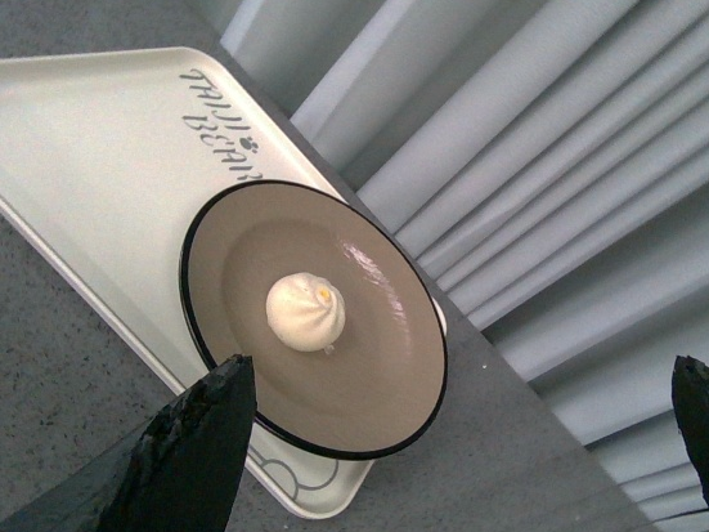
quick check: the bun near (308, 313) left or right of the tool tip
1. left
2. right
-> 1
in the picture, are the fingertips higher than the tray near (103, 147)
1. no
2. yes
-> 1
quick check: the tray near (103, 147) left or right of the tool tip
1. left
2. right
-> 1
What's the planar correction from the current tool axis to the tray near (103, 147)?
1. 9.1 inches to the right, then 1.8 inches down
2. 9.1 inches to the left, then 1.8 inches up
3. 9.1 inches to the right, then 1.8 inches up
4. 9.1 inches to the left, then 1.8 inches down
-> 4
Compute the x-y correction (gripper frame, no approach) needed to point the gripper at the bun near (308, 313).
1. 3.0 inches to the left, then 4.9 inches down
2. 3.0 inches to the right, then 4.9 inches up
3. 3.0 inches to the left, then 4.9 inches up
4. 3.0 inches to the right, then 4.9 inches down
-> 1
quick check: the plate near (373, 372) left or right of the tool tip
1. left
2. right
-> 1
